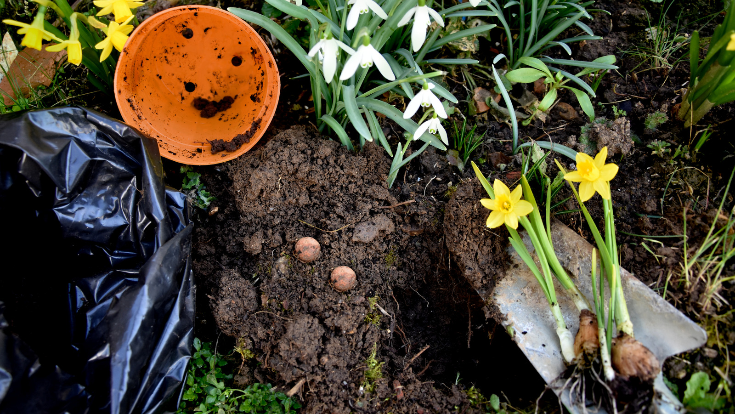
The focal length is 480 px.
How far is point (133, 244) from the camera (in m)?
0.422
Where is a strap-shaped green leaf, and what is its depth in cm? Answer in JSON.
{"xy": [399, 119], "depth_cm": 45.5}
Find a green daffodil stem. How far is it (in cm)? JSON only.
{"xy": [616, 267], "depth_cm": 38.2}
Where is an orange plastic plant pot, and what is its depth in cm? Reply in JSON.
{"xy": [195, 74], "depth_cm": 52.0}
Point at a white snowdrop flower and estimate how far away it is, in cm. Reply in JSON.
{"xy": [367, 61], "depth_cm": 35.6}
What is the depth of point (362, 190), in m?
0.470
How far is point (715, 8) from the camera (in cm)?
52.3
